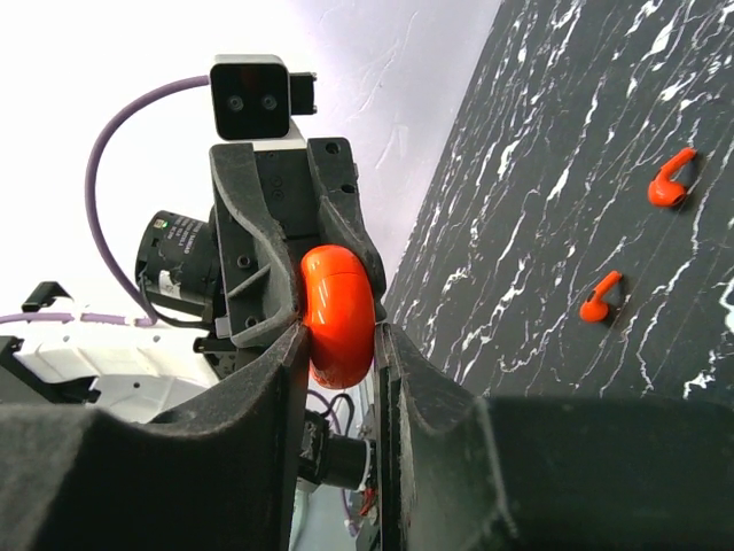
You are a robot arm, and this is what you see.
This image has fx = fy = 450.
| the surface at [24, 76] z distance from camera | 65.4 centimeters. |
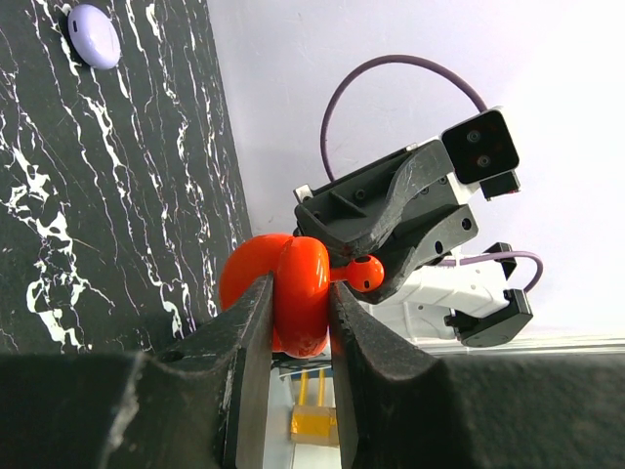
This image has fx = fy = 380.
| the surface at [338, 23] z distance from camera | 67.8 centimeters. |
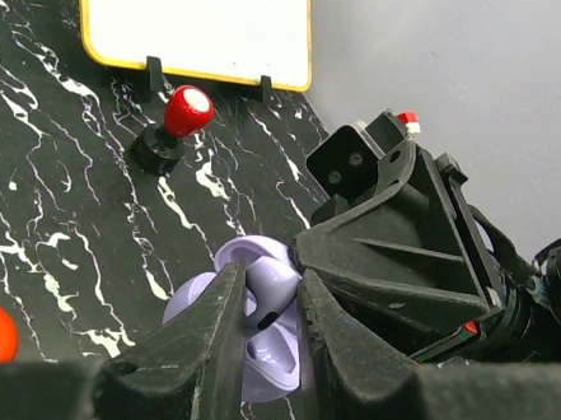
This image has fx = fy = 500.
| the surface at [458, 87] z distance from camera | 59.2 centimeters. |
